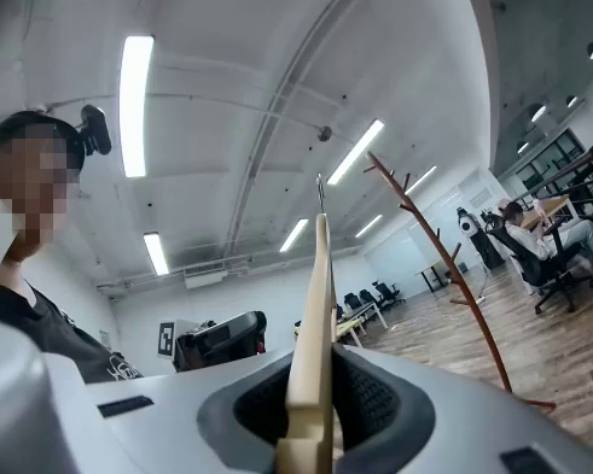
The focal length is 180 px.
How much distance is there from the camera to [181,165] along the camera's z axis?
7.272 ft

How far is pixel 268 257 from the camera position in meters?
4.86

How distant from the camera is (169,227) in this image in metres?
2.92

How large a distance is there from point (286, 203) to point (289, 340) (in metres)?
3.32

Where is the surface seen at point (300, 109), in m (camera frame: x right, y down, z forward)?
(0.007, -1.869, 2.413)

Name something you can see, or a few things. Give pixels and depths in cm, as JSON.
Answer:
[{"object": "coat rack", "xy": [451, 268], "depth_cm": 60.9}]

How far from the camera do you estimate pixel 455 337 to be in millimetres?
1495

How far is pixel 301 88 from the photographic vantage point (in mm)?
2036

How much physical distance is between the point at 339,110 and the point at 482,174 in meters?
5.04

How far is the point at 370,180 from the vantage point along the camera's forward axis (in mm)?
4923

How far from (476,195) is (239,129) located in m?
6.37

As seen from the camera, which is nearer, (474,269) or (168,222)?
(168,222)

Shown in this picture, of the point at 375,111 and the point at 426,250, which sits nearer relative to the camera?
the point at 375,111

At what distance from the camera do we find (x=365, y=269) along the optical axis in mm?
6619

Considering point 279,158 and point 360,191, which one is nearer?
point 279,158

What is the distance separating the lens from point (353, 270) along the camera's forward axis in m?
6.33

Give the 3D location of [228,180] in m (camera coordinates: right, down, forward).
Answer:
(-1.057, -0.884, 2.779)

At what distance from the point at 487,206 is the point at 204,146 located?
22.802ft
